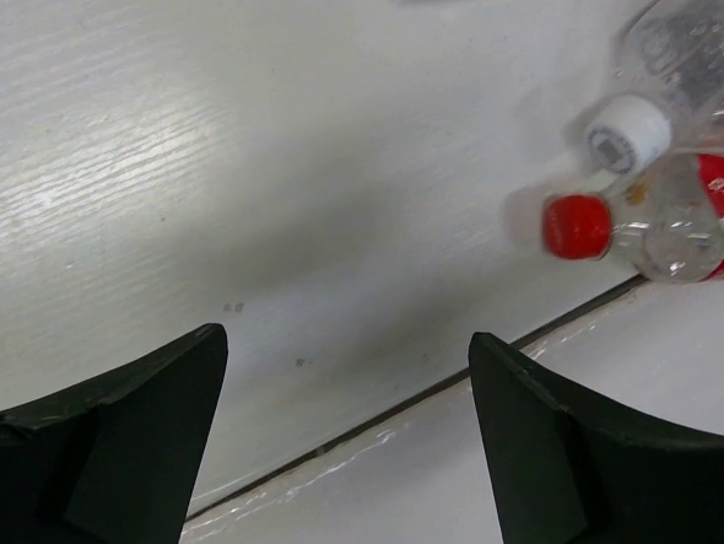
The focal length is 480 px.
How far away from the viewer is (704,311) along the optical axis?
0.896ft

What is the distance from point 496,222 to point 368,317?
0.253ft

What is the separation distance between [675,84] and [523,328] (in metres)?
0.129

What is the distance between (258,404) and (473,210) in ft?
0.448

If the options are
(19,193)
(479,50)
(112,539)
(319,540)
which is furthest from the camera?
(319,540)

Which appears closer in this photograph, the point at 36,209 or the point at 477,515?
the point at 36,209

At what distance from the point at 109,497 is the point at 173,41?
0.167 metres

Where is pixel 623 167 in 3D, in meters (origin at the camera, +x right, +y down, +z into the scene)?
(0.113, -0.045, 0.207)

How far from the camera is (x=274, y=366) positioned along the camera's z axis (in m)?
0.222

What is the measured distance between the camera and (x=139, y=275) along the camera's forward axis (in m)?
0.201

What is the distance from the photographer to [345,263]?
0.724 feet

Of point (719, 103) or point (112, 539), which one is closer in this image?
point (112, 539)

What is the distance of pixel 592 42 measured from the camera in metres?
0.228

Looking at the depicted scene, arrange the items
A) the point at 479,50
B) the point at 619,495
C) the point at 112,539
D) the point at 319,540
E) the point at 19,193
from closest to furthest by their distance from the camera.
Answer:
the point at 619,495, the point at 112,539, the point at 19,193, the point at 479,50, the point at 319,540

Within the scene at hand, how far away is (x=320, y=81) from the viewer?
0.665ft

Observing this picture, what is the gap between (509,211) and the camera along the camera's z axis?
0.770ft

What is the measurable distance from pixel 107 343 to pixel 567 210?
0.210 m

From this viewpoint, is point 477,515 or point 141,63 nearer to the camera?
point 141,63

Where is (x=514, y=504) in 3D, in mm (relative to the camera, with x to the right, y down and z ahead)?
(33, 50, 102)

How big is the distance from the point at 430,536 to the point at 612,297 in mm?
164

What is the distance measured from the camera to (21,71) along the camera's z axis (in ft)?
0.583

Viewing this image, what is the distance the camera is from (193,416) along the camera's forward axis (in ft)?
0.405

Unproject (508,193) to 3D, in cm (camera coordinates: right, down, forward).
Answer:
(7.1, -3.8, 23.3)
